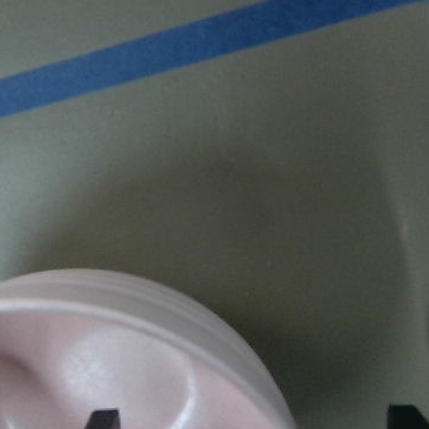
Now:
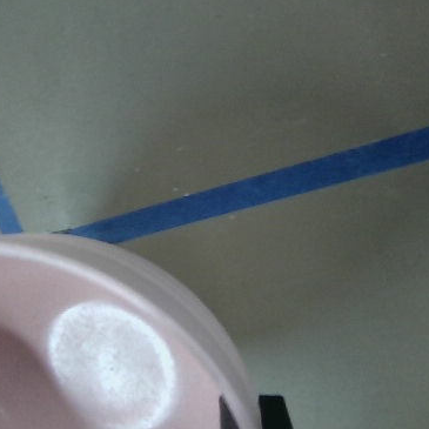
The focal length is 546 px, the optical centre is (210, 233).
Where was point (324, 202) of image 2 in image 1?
[38, 125]
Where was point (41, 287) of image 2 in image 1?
out of view
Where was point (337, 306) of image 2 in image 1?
[64, 246]
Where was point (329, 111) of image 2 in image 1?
[31, 14]
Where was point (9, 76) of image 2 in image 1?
out of view
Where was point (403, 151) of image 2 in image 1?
[117, 65]
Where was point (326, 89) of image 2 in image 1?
out of view
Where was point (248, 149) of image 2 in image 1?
out of view
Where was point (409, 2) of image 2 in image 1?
out of view
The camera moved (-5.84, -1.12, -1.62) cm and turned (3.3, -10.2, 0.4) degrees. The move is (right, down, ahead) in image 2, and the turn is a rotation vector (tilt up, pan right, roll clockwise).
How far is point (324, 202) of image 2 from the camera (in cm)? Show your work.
In image 1: (38, 125)
Lens distortion: small
Without the rotation = (38, 125) rotated by (-3.3, 10.2, -0.4) degrees = (141, 162)
Parallax in x = 141 - 324 = -183 px
Pixels from centre = 141 - 210 = -69 px
Depth = (focal length · move right - pixels from centre · move ahead) / parallax = (546 · (-5.84) - (-69) · (-1.62)) / (-183) = (-3188.64 - 111.78) / (-183) = -3300.42 / (-183) = 18.0 cm
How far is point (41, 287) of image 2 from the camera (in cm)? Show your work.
In image 1: out of view, so can't triangulate
Depth by eye ≈ 18.5 cm
